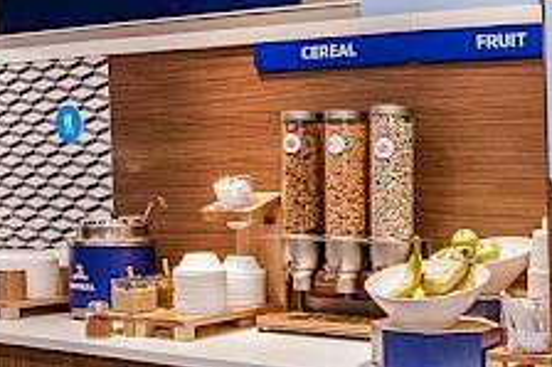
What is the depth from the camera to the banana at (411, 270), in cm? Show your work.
Edge pixels: (418, 240), (396, 298)
True size across the line of sight ≈ 15.8 cm
Size in the image = sqrt((418 - 396)^2 + (298 - 240)^2) = 62 px
Focal length ≈ 1080 px
Distance = focal length * true size / size in the image = 1080 * 15.8 / 62 = 275.2 cm
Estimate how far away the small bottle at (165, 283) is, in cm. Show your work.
Edge pixels: (164, 257), (166, 309)
True size across the line of sight ≈ 17.0 cm
Size in the image = sqrt((166 - 164)^2 + (309 - 257)^2) = 52 px
Distance = focal length * true size / size in the image = 1080 * 17.0 / 52 = 353.1 cm
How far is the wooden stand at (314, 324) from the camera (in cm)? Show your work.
Edge pixels: (256, 320), (372, 329)
True size across the line of sight ≈ 35.7 cm
Size in the image = sqrt((372 - 256)^2 + (329 - 320)^2) = 116 px
Distance = focal length * true size / size in the image = 1080 * 35.7 / 116 = 332.4 cm
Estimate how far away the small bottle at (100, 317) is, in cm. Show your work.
Edge pixels: (98, 301), (98, 339)
True size across the line of sight ≈ 11.7 cm
Size in the image = 339 - 301 = 38 px
Distance = focal length * true size / size in the image = 1080 * 11.7 / 38 = 332.5 cm
